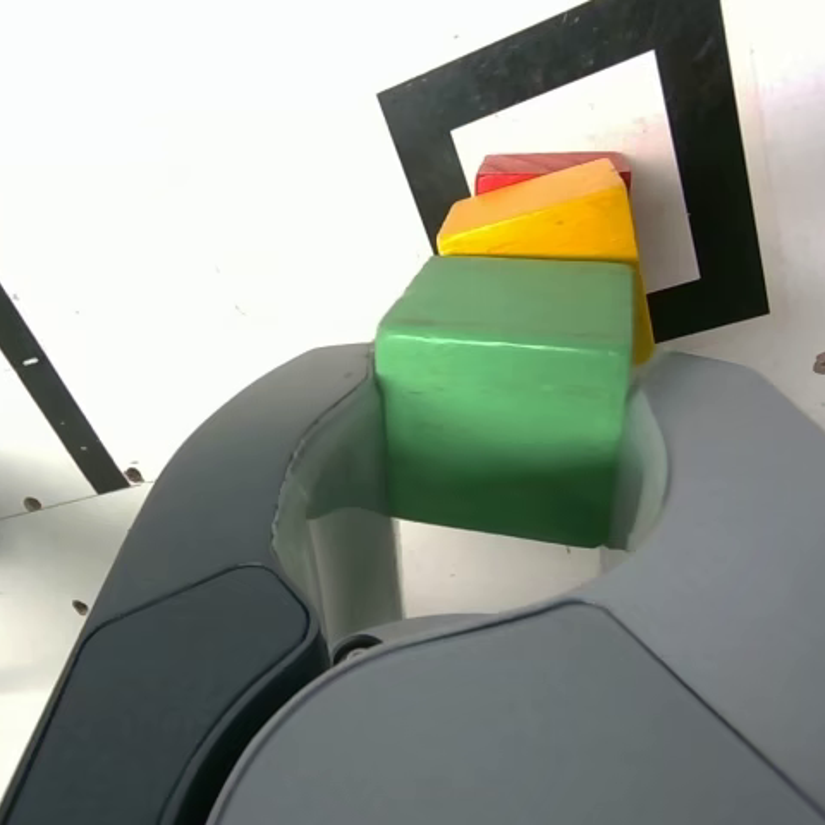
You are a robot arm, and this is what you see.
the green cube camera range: 0.10 m
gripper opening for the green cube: 0.04 m
